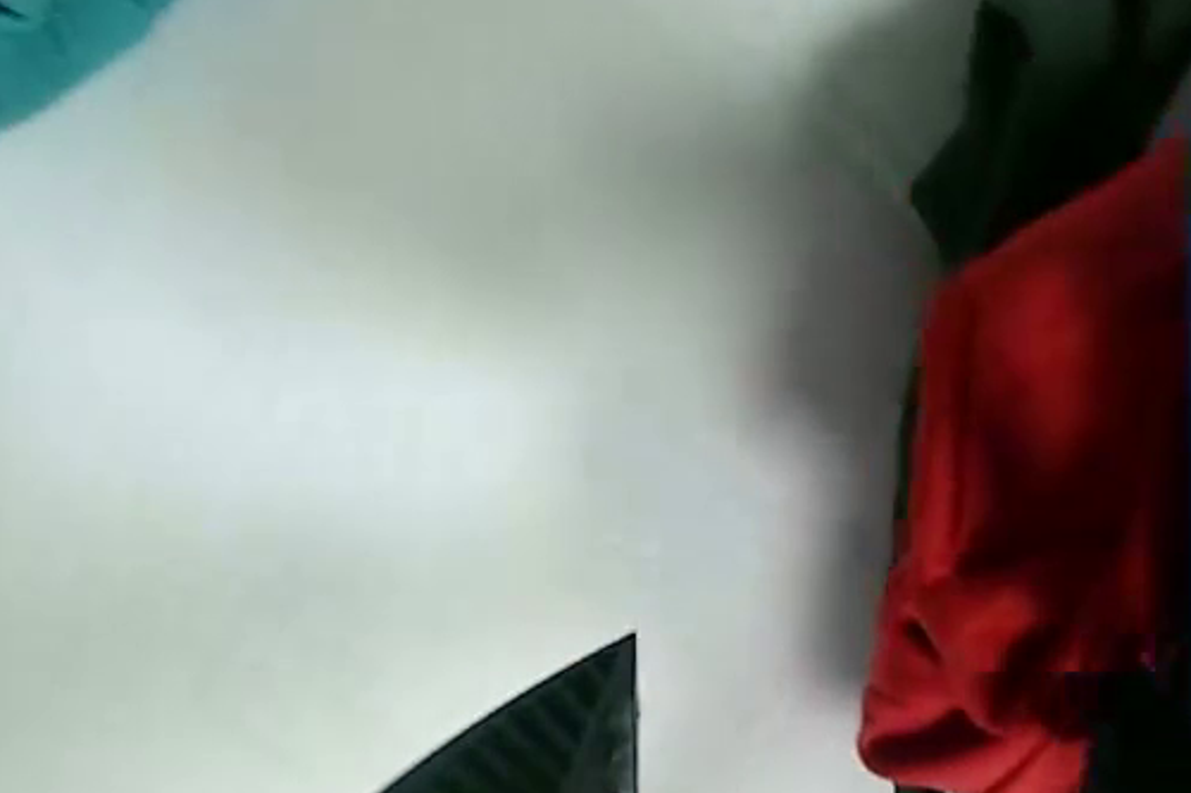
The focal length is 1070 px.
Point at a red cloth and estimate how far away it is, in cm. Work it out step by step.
Location: (1039, 572)
Edge pixels: (906, 544), (1181, 587)
Size in the image = √((1181 - 906)² + (587 - 544)²) = 278 px
True size ≈ 2.8 cm
Distance = focal length · true size / size in the image = 1070 · 2.8 / 278 = 10.8 cm
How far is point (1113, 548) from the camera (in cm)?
11.3
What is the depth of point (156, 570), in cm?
16.2
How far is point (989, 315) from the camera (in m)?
0.115
